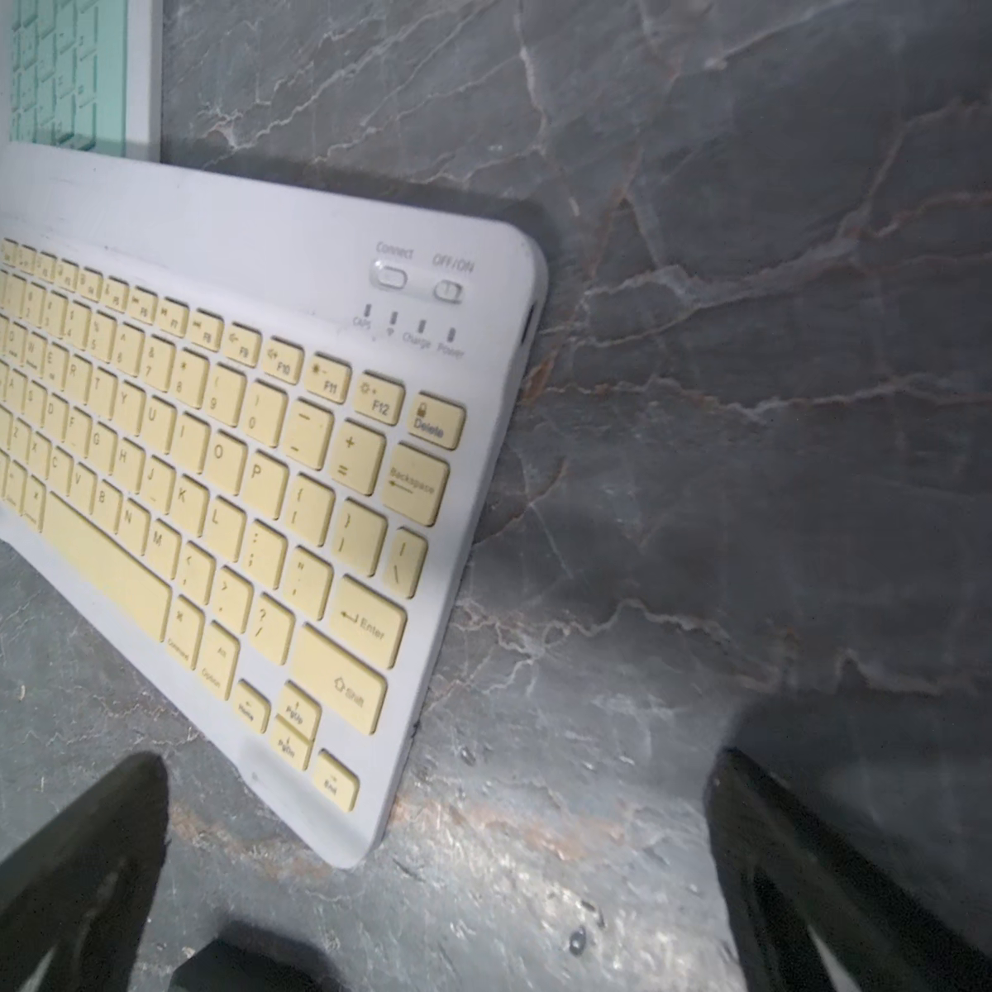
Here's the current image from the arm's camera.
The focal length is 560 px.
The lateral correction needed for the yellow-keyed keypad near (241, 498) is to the left.
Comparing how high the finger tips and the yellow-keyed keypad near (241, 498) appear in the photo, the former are lower.
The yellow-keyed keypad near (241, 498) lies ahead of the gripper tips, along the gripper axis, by 85 mm.
